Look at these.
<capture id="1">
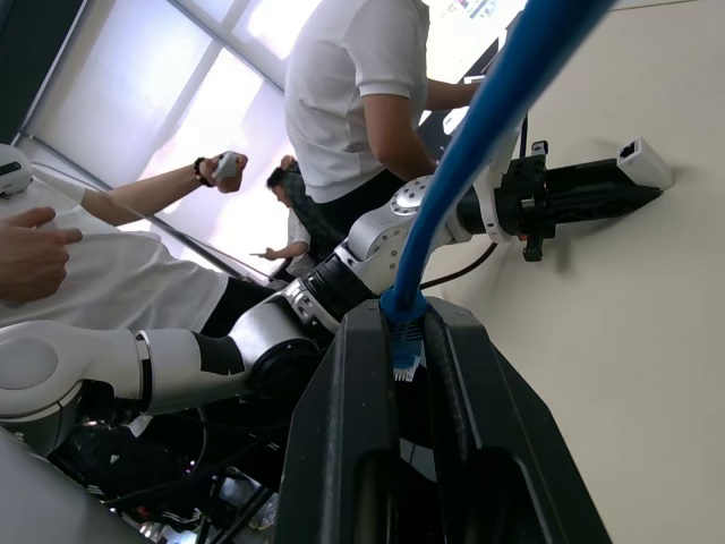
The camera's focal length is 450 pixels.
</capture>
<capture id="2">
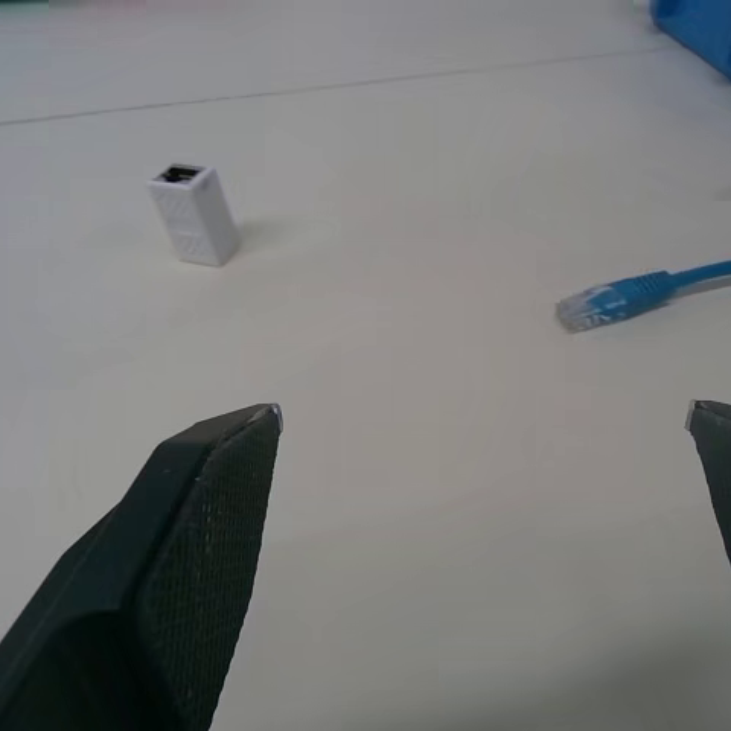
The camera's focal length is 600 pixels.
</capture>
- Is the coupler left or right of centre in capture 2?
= left
